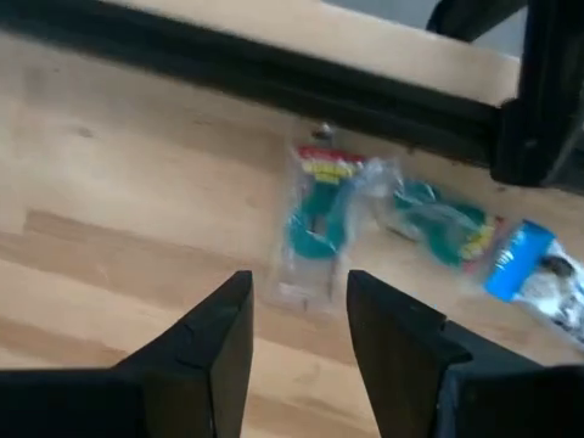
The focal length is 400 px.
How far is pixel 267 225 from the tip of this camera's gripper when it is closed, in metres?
0.06

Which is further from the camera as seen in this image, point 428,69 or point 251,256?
point 251,256

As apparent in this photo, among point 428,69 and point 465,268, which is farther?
point 465,268

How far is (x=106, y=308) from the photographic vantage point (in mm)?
175

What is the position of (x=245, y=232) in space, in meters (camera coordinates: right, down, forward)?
(-0.020, 0.006, 0.169)

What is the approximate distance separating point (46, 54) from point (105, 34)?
36mm

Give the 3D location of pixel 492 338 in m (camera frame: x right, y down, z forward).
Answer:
(0.086, 0.052, 0.174)

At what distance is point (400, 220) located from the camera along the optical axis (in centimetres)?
16.5

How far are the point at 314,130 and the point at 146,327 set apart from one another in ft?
0.38

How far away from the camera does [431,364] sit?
63 mm

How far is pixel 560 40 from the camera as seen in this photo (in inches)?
4.85

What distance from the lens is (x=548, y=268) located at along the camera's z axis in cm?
16.0

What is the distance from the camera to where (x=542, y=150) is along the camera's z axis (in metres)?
0.14

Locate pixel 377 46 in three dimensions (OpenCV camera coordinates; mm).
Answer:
(31, -64, 147)

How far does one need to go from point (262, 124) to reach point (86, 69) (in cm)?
7.8

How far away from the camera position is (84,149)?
6.50 inches

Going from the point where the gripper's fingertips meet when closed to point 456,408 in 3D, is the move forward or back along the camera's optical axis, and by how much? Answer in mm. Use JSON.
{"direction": "back", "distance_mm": 52}

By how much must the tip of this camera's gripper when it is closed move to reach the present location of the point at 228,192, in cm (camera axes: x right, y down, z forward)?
(-3.2, -3.0, 5.7)

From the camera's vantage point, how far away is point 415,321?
0.07m

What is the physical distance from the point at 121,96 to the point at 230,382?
0.14m

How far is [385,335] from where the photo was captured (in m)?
0.08

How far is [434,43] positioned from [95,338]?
191mm

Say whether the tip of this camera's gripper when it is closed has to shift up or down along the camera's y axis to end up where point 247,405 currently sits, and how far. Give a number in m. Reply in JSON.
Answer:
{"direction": "down", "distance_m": 0.068}

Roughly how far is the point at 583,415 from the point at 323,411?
159mm

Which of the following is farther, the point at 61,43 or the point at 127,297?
the point at 127,297
